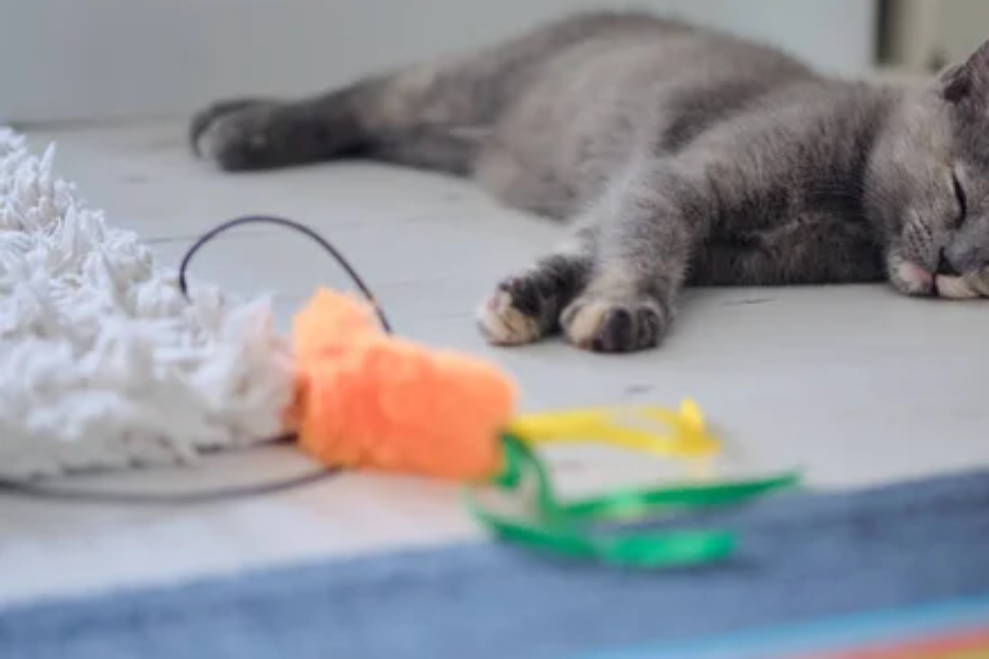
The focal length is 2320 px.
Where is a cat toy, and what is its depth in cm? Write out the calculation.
Pixel: (486, 432)
Endpoints: (180, 284), (733, 545)
Size in pixels = √((733 - 180)² + (545 - 284)²) = 611 px
Actual size ≈ 20.1 cm
Depth = focal length × actual size / size in pixels = 2320 × 20.1 / 611 = 76.3 cm
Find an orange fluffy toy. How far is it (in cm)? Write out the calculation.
Pixel: (392, 396)
Endpoints: (295, 354), (500, 446)
Size in pixels = √((500 - 295)² + (446 - 354)²) = 225 px
Actual size ≈ 7.4 cm
Depth = focal length × actual size / size in pixels = 2320 × 7.4 / 225 = 76.3 cm
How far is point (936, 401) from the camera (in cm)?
84.3
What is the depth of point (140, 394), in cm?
77.2
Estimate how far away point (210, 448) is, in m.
0.787
